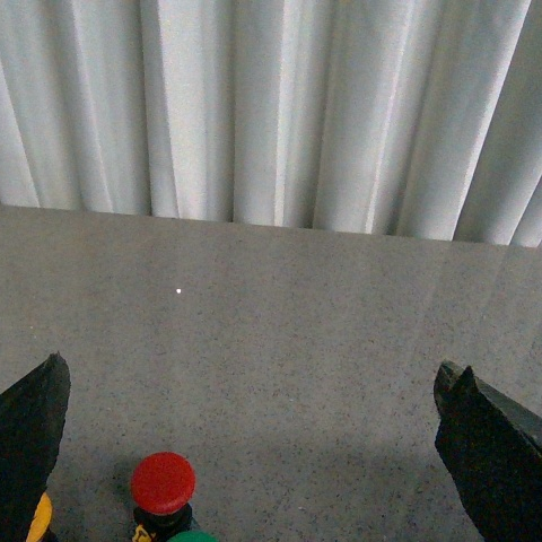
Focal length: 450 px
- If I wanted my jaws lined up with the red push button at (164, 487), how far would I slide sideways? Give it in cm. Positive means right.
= -3
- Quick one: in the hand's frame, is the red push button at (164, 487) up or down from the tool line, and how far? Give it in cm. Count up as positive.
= -16
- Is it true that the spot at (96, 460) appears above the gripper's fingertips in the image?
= no
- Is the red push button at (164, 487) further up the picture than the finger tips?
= no
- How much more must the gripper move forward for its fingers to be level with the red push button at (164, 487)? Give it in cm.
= 9
